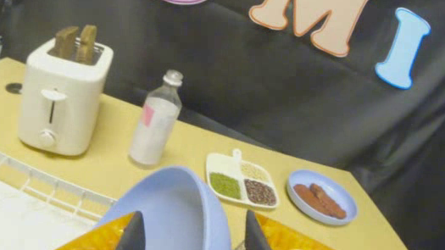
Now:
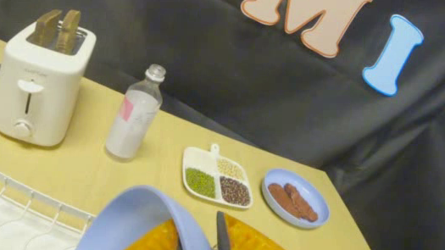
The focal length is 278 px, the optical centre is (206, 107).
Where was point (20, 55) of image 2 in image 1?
[42, 66]
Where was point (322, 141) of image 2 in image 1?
[343, 140]
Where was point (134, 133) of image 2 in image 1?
[156, 139]
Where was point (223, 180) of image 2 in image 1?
[247, 182]
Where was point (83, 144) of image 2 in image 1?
[107, 154]
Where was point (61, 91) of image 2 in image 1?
[83, 101]
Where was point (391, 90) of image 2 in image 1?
[406, 83]
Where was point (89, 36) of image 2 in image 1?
[106, 50]
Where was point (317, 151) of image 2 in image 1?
[339, 151]
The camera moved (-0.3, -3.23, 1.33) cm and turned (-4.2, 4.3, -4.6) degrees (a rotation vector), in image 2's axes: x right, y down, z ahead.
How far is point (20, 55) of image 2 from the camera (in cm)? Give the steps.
Match in image 1: (42, 66)
Lens distortion: too large to triangulate
Depth by eye ≈ 33.2 cm
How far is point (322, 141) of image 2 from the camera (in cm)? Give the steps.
Match in image 1: (343, 140)
Lens distortion: too large to triangulate
Depth by eye ≈ 90.0 cm
